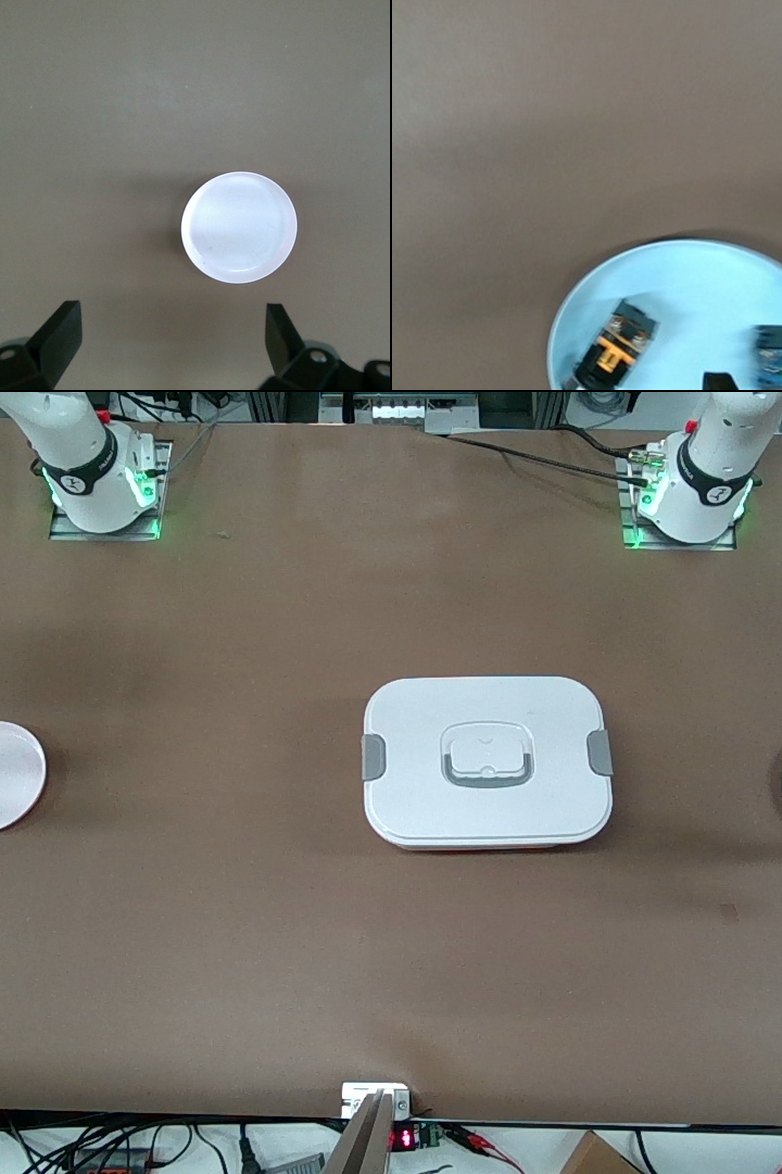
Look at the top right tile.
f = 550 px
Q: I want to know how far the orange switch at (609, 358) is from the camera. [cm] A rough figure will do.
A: 33
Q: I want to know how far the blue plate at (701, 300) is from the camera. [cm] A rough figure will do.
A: 35
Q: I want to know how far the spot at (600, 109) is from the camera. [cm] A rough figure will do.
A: 33
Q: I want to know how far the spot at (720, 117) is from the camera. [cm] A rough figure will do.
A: 32
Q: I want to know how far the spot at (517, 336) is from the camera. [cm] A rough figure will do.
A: 39
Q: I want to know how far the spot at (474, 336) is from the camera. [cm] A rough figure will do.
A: 39
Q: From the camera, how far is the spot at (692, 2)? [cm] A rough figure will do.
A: 31
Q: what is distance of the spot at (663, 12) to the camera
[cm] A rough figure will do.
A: 31
